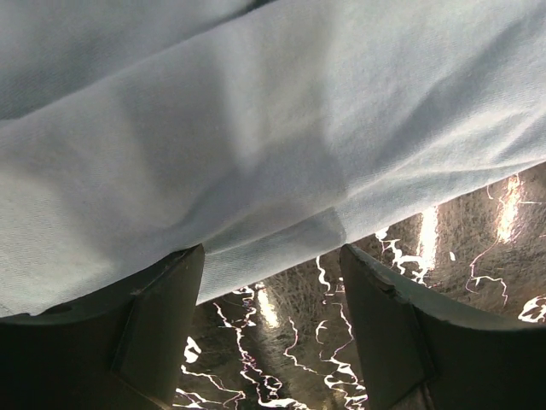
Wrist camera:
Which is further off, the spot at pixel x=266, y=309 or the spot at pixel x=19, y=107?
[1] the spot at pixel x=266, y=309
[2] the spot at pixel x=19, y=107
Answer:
1
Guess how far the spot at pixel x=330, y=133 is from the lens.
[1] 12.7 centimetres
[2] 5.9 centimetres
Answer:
1
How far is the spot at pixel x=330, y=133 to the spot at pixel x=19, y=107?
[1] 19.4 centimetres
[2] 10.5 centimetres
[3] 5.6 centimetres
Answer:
2
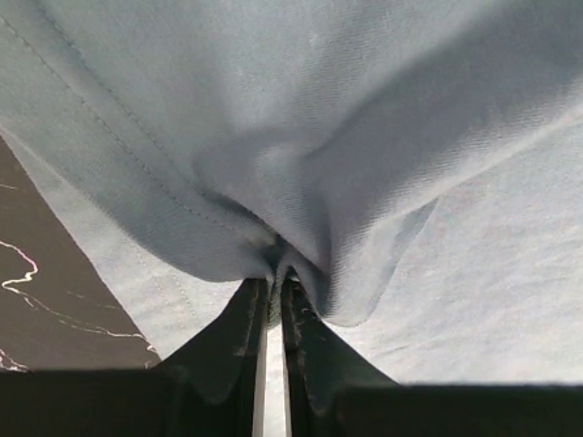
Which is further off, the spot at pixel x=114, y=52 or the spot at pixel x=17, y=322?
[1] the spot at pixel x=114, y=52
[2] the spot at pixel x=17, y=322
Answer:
2
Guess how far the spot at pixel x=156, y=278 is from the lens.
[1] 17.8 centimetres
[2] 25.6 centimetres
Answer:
1
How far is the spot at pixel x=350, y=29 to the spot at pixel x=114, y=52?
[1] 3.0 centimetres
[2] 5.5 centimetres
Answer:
2
